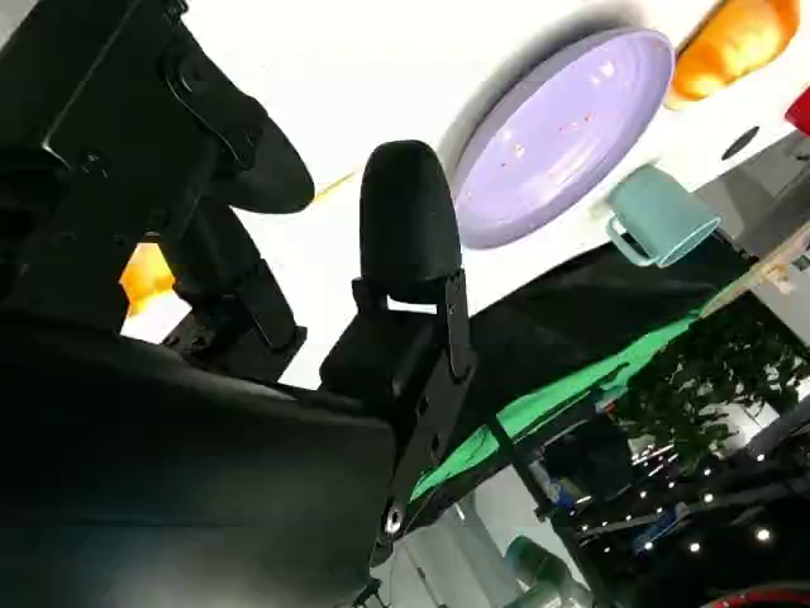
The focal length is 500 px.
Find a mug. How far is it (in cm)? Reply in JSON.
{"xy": [667, 221], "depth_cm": 52.2}
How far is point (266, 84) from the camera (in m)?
0.212
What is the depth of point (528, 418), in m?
1.019
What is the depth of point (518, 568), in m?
1.402
